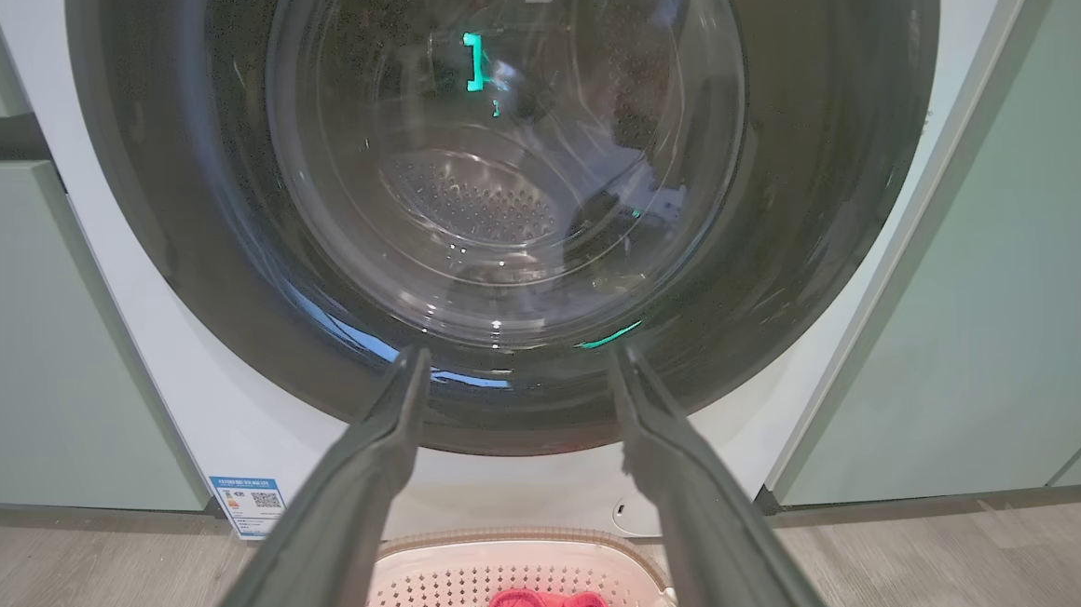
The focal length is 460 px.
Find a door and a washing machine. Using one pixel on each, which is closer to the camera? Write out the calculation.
Door: pixel (517, 354), depth ≈ 37.5 cm
Washing machine: pixel (245, 428), depth ≈ 42.6 cm
Compare the depths: 37.5 < 42.6
Closer to the camera: door
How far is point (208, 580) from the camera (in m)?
0.524
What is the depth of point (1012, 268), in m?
0.379
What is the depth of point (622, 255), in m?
0.362
